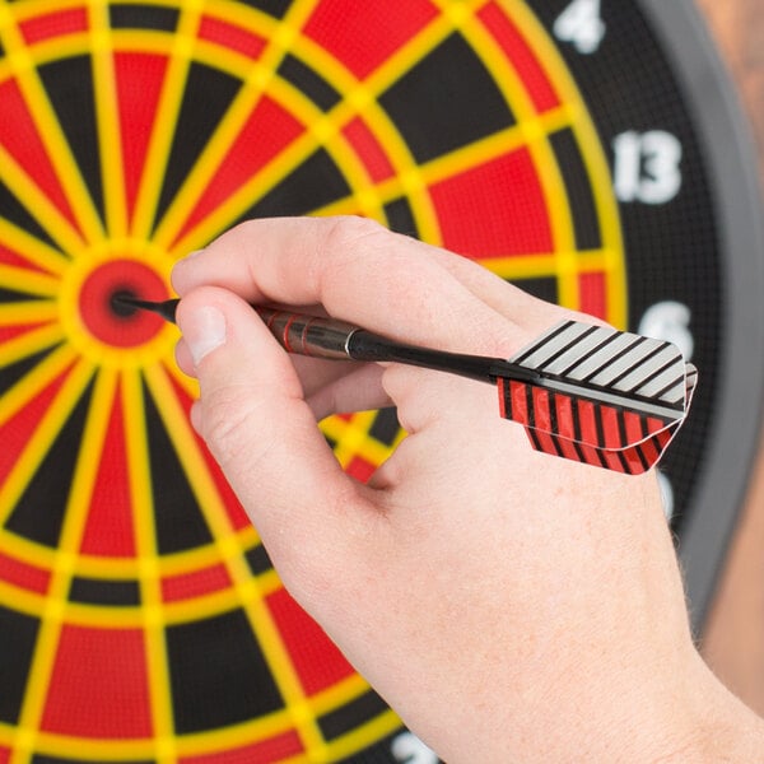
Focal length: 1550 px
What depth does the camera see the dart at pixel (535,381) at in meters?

Close to 0.363 metres.

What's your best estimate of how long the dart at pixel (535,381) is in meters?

I'd say 0.135 metres.

